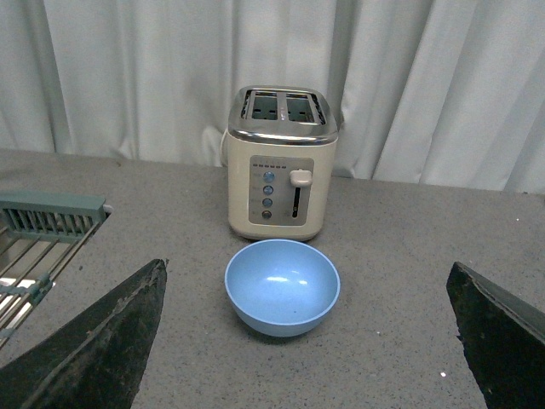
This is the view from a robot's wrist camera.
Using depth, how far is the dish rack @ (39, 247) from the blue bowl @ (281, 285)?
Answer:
17.6 inches.
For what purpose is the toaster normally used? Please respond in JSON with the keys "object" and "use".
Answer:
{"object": "toaster", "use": "toasting slices of bread"}
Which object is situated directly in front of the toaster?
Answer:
The light blue bowl
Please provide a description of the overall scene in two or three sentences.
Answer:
A cream and silver toaster stands on a grey speckled surface with an empty light blue bowl in front of it. Part of a grey-green rack is visible at the left, and white curtains hang in the background. The dark fingers of the gripper appear at the lower left and right edges.
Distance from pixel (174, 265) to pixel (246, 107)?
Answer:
10.2 inches.
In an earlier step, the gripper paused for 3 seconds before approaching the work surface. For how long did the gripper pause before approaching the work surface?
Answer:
3 seconds
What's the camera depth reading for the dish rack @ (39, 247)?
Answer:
23.4 inches.
